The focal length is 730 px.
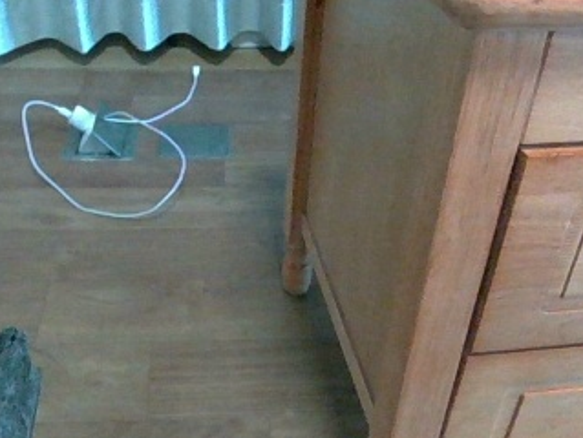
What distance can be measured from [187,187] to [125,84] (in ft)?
1.422

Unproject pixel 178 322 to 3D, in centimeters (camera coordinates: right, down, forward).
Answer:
(-14.0, 12.7, 89.6)

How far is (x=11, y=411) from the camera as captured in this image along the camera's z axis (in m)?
0.094

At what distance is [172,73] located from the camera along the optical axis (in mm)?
1541

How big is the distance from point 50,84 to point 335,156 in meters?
0.977

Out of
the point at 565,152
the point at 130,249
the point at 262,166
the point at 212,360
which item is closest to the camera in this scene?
the point at 565,152

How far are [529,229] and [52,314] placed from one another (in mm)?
649

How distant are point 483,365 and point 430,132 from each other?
177mm

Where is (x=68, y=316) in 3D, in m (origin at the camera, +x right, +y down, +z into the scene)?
(-0.277, 0.121, 0.892)

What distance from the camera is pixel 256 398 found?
0.798 meters

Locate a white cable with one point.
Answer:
[81, 117]

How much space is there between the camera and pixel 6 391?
3.59 inches

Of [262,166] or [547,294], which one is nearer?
[547,294]

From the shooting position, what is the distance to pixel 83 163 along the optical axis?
120.6 cm

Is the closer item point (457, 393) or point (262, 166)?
point (457, 393)

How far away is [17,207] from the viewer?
42.71 inches

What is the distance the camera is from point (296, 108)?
2.545 ft

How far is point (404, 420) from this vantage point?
51.2cm
